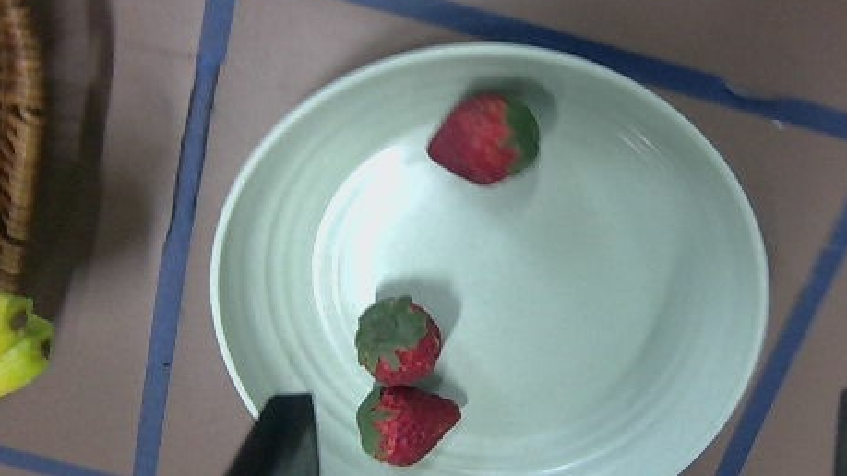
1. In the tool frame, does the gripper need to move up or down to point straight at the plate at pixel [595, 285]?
down
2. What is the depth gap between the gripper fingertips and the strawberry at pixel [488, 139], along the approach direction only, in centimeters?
12.9 centimeters
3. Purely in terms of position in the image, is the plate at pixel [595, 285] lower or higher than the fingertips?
higher
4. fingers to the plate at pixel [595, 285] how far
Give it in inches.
6.4 inches
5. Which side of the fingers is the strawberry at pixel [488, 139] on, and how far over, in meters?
left by 0.023 meters
